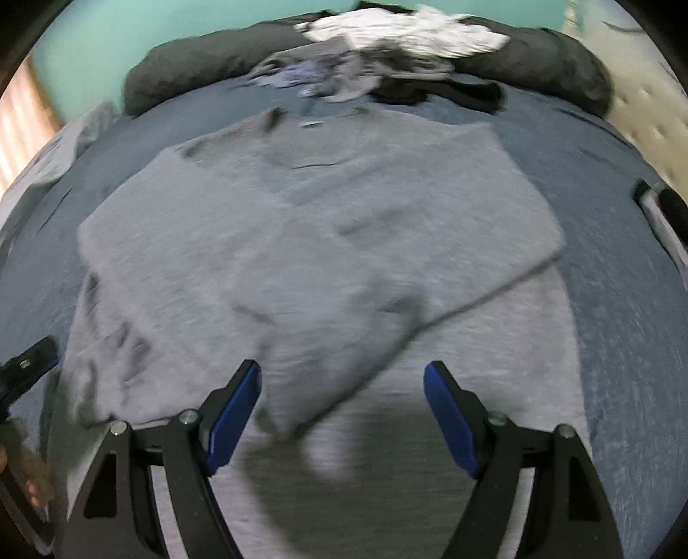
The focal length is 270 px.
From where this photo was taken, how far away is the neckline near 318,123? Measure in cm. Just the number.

31

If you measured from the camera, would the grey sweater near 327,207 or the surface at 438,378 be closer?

surface at 438,378

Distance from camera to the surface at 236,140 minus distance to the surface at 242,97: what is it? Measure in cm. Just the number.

-15

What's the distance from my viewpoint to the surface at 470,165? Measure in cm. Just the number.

22

